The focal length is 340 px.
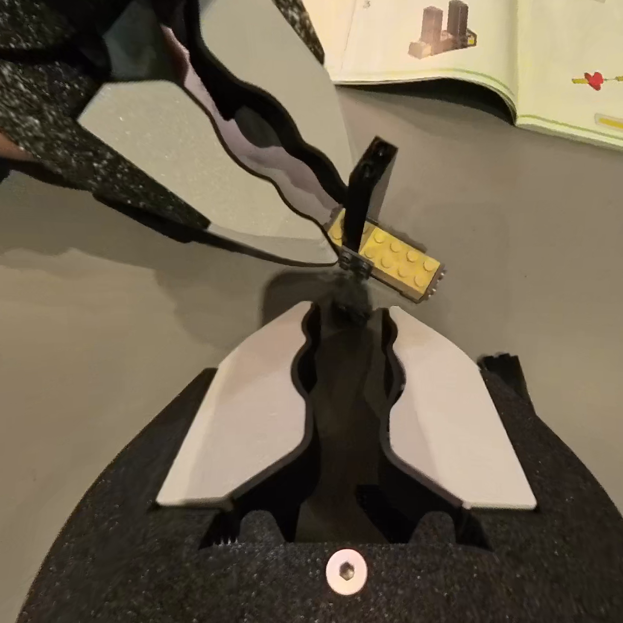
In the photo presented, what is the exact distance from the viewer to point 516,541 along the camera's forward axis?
0.166 feet

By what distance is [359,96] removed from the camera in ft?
0.66

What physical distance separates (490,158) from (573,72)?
9.6 centimetres

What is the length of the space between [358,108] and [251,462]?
196 mm

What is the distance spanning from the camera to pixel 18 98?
3.84 inches

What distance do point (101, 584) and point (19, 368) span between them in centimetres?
12.3

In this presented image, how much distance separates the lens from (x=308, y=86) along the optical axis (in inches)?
4.93

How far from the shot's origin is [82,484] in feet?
0.43

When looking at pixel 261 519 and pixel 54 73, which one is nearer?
pixel 261 519

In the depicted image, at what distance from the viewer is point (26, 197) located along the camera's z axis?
0.564ft

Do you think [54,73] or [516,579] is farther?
[54,73]

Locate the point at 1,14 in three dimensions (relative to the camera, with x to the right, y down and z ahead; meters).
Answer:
(-0.068, -0.066, 0.091)

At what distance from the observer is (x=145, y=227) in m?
0.17

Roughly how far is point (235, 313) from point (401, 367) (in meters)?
0.09

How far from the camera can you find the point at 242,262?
163 millimetres

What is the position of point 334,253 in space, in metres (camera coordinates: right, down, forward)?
(0.011, -0.024, 0.149)

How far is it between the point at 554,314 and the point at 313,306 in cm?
12.3

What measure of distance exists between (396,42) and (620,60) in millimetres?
156

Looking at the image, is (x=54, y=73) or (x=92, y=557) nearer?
(x=92, y=557)

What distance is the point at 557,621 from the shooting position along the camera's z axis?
39mm

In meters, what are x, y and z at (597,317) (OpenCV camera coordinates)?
(0.143, 0.003, 0.156)
